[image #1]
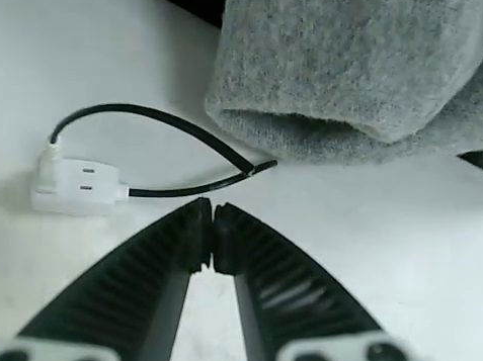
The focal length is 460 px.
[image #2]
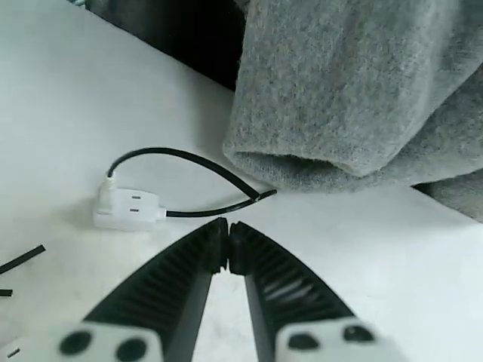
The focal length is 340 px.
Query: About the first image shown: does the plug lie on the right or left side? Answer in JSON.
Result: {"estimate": "left"}
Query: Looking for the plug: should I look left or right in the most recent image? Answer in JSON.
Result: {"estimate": "left"}
